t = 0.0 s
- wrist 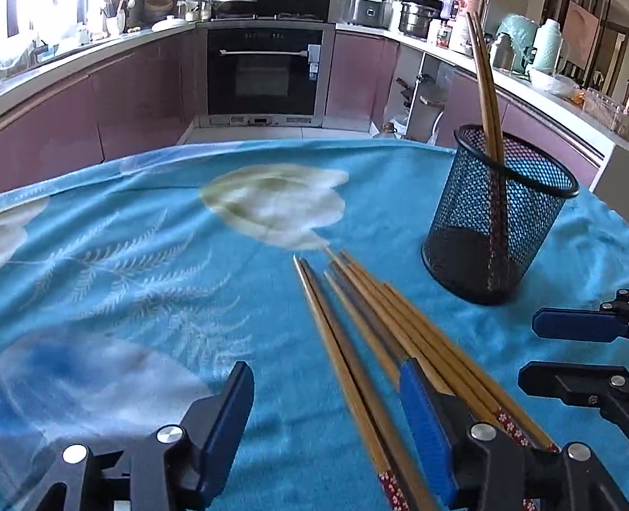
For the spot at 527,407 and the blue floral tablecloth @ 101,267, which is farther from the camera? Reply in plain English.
The blue floral tablecloth @ 101,267, I'd say.
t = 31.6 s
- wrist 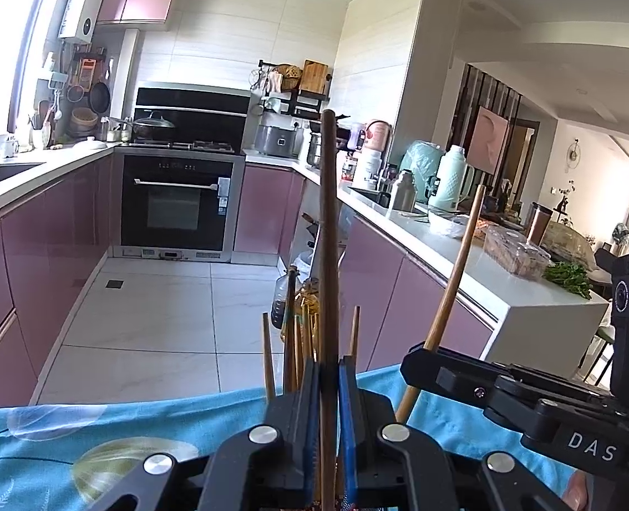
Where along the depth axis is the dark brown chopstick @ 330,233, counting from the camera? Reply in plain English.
4.4 inches or so.
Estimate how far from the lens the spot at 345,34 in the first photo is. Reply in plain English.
Depth: 74.3 inches.
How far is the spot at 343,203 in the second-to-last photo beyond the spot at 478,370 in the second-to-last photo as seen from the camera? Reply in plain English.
Depth difference is 4.6 inches.
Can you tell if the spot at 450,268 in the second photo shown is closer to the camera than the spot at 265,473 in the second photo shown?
no
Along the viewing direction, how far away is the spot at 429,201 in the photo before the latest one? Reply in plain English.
Maybe 12.0 inches.
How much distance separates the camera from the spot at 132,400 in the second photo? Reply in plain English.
43.9 inches.
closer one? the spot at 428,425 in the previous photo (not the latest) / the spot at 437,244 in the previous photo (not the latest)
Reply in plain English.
The closer one is the spot at 428,425 in the previous photo (not the latest).
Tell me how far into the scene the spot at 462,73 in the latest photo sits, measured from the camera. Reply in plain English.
Its depth is about 115.6 inches.
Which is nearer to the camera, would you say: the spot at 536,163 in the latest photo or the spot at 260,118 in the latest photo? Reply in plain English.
The spot at 260,118 in the latest photo is closer to the camera.
